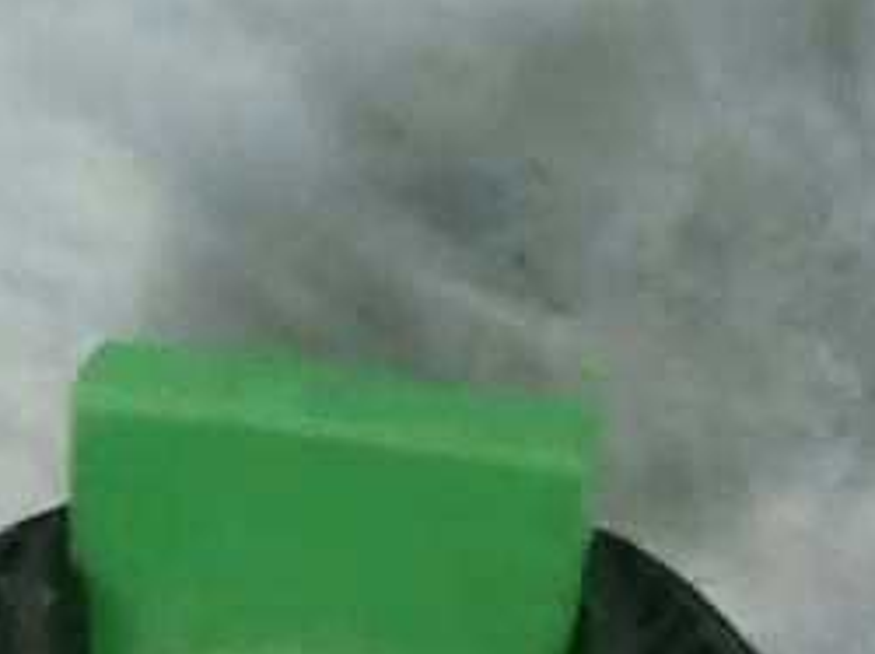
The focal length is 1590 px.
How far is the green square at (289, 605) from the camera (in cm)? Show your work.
Real size ~ 3.6 cm
Opposite edges: (82, 574), (573, 648)
Size in the image = sqrt((573 - 82)**2 + (648 - 574)**2) = 497 px
Distance = focal length * real size / size in the image = 1590 * 3.6 / 497 = 11.5 cm
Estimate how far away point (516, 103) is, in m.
0.119
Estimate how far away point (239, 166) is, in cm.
12.2
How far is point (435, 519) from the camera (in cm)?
11.0
